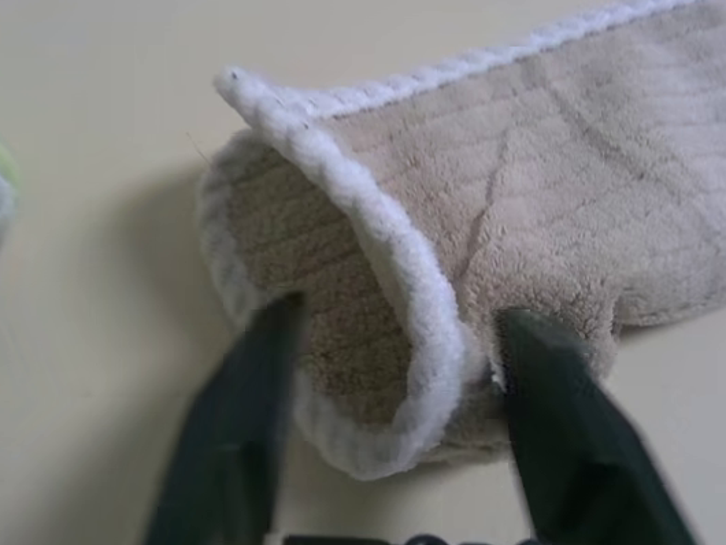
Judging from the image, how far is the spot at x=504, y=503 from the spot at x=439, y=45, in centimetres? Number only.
15.9

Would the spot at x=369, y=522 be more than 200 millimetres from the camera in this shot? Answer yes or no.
No

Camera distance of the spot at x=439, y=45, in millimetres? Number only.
205

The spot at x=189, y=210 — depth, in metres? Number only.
0.166

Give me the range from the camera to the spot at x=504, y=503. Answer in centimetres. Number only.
13.8

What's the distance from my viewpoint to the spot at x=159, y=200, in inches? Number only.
6.5

